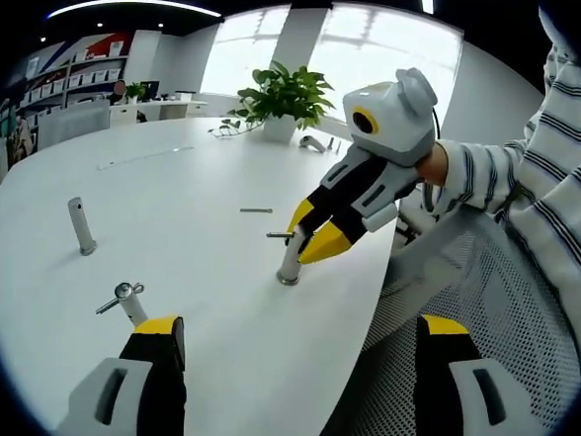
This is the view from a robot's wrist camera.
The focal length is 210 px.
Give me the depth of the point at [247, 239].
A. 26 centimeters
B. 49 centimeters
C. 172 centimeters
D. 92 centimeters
A
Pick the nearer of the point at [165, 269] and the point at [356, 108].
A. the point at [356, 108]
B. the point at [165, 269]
A
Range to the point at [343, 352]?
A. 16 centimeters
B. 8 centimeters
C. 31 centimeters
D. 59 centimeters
A
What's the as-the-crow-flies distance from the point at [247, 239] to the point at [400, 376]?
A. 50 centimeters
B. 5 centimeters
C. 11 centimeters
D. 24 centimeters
D
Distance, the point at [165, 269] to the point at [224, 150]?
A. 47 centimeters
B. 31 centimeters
A
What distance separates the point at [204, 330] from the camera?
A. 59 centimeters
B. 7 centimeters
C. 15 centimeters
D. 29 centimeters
C
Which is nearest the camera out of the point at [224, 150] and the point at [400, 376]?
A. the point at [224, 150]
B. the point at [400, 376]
B
